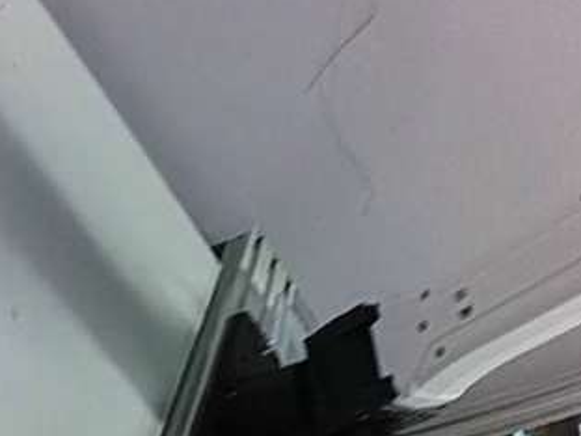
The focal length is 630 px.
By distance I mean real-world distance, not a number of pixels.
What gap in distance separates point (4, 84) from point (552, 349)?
0.56m

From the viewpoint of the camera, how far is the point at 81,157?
0.43m

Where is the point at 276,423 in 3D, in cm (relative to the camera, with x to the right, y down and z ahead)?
(-0.7, 13.8, 41.3)

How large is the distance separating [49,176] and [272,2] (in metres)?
0.22

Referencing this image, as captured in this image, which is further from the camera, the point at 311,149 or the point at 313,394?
the point at 311,149

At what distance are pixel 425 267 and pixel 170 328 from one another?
0.26 m

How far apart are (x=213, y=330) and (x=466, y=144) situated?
0.860 ft

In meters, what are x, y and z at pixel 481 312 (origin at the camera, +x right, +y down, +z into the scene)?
(0.103, 0.048, 0.328)

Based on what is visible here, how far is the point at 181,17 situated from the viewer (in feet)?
1.59

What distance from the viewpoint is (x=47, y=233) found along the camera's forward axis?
361 millimetres

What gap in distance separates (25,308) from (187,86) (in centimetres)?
25.6

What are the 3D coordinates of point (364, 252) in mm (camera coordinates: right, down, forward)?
(69, 31, 590)

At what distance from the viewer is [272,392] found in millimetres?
421

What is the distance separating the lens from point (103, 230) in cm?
41.9

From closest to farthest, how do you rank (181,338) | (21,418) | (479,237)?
(21,418), (181,338), (479,237)

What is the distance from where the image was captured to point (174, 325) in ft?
1.49

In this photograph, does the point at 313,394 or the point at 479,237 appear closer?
the point at 313,394

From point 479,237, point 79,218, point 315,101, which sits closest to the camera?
point 79,218

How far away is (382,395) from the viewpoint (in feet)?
1.19

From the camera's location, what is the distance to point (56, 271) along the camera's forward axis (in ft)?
1.17

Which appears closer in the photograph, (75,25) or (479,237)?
(75,25)

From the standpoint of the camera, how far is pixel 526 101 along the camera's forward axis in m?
0.50

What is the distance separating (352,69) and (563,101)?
18.0 centimetres
